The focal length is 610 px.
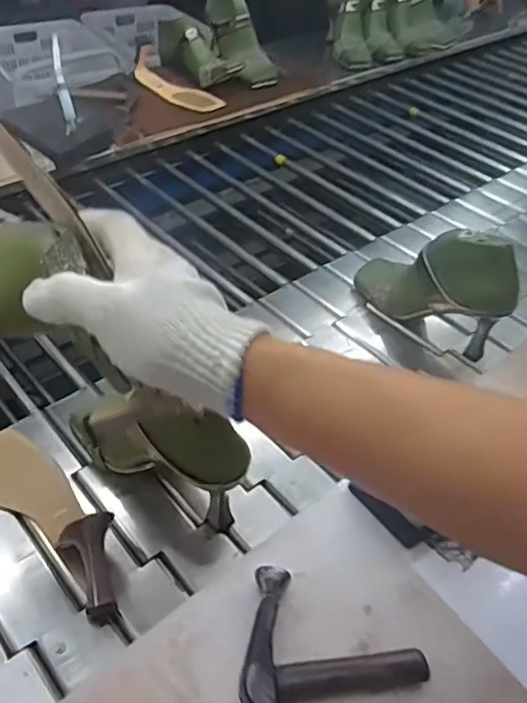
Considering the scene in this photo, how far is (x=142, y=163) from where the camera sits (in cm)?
109.6

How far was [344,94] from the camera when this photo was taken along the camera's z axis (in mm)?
1396

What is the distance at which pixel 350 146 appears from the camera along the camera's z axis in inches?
48.68

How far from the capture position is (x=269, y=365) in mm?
347

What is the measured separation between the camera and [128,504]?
63.3 centimetres

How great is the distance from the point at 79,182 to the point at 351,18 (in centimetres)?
74.5

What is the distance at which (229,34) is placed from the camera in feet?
4.146

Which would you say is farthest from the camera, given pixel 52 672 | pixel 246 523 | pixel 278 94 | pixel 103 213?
pixel 278 94

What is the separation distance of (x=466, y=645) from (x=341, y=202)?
2.554 feet

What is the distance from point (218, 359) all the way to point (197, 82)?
1005 millimetres

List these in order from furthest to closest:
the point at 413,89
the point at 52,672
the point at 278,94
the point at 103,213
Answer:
the point at 413,89, the point at 278,94, the point at 52,672, the point at 103,213

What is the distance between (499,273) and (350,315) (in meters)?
0.199

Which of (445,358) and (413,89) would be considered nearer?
(445,358)

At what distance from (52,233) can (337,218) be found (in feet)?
2.244

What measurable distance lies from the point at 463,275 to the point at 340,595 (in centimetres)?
40.7

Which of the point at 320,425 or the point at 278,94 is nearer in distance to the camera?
the point at 320,425

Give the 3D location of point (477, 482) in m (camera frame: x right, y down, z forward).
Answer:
(0.111, 0.069, 0.324)

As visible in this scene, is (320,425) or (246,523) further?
(246,523)

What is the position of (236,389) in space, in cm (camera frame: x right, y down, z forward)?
(-1.7, 2.2, 34.9)

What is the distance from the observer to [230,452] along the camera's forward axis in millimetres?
512

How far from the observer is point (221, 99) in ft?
4.013

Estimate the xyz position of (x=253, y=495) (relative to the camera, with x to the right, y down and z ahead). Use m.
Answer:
(-0.012, 0.145, 0.603)

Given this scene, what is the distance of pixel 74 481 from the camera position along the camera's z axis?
1.974ft
